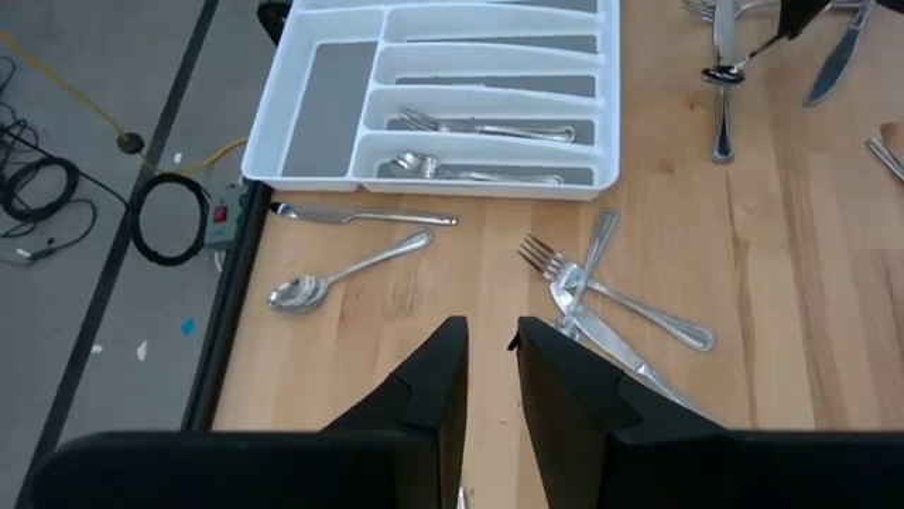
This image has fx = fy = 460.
Moving the gripper 58 cm ahead, are its fingertips left short of the fork @ <480, 127>? Return JSON.
=> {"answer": false}
Is the fork @ <480, 127> more than 1.2 cm out of line with the gripper's direction of pointing? Return JSON.
=> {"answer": true}
left or right: gripper position relative to the knife @ <366, 217> in the image? Return JSON.
=> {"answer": "right"}
